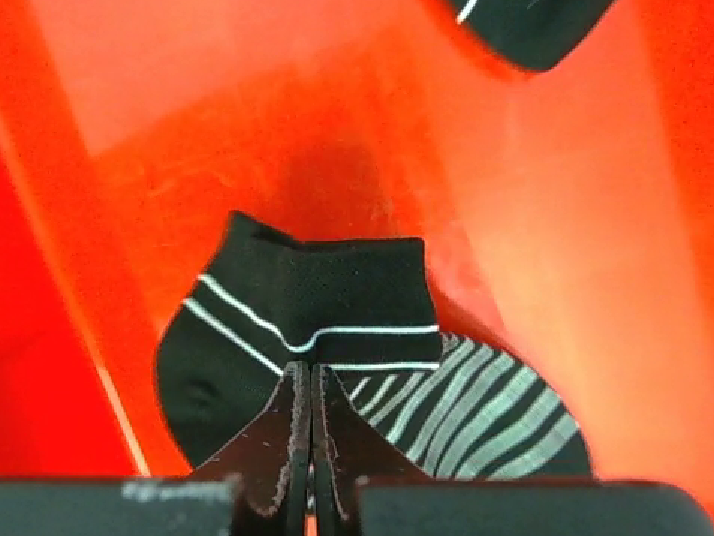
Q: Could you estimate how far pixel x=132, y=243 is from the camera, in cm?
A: Maybe 20.7 cm.
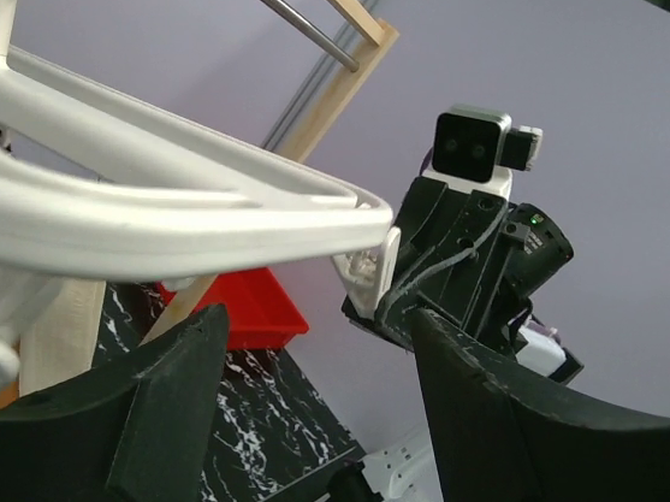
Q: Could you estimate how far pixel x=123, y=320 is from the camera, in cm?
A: Maybe 79.3 cm.
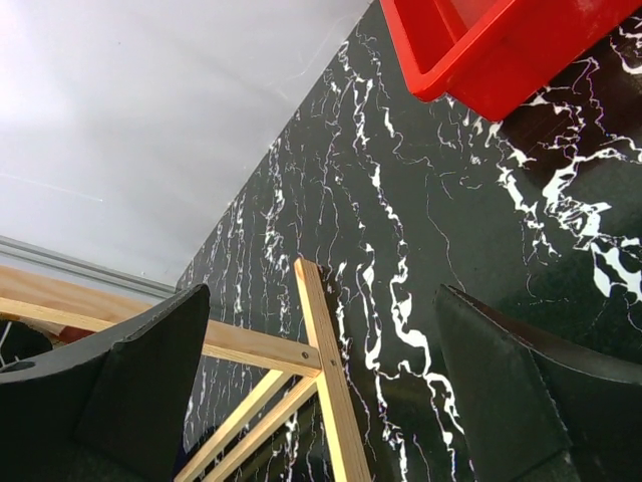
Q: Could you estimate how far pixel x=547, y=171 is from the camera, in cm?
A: Maybe 24.4 cm.
